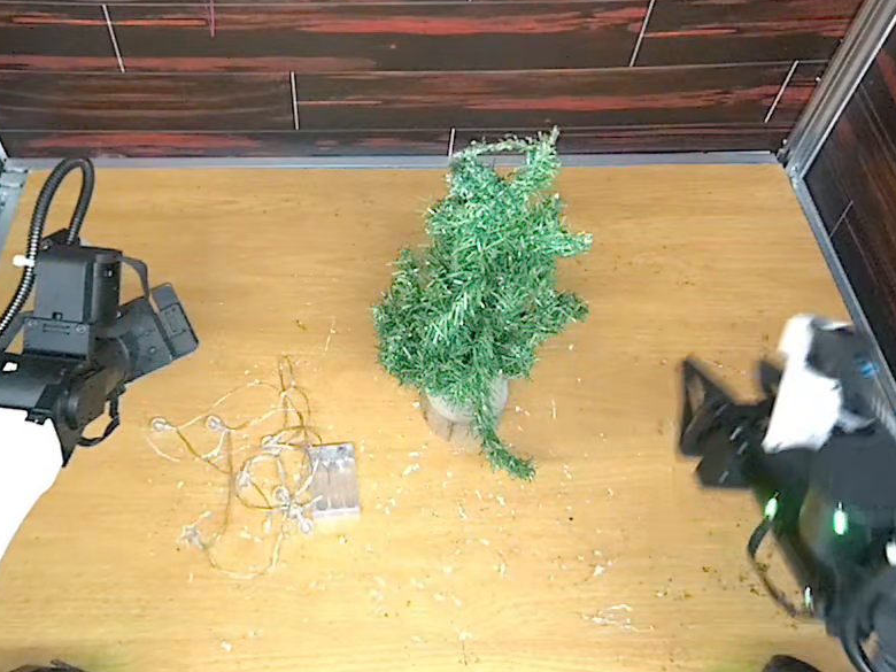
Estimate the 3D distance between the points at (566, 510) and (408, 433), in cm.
18.9
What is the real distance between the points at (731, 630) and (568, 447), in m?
0.232
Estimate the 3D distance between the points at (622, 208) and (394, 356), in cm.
53.8
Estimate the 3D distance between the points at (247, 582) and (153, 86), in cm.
64.6
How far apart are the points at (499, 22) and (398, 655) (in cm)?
73.2
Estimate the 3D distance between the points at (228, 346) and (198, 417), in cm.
10.6
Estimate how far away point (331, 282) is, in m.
1.089
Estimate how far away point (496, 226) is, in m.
0.690
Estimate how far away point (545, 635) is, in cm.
82.5
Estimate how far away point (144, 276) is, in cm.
67.0
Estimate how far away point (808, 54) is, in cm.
111.3
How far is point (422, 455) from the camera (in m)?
0.940
